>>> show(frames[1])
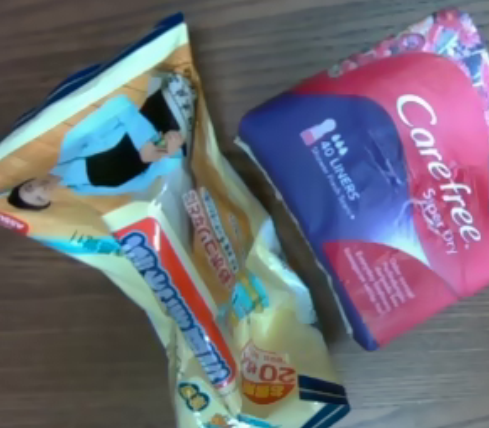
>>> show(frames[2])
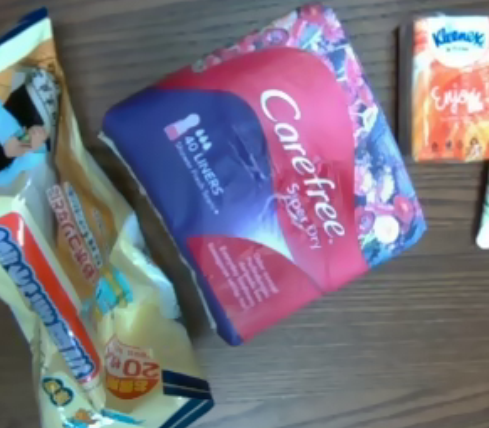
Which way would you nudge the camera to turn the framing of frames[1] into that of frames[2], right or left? right
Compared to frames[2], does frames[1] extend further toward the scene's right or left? left
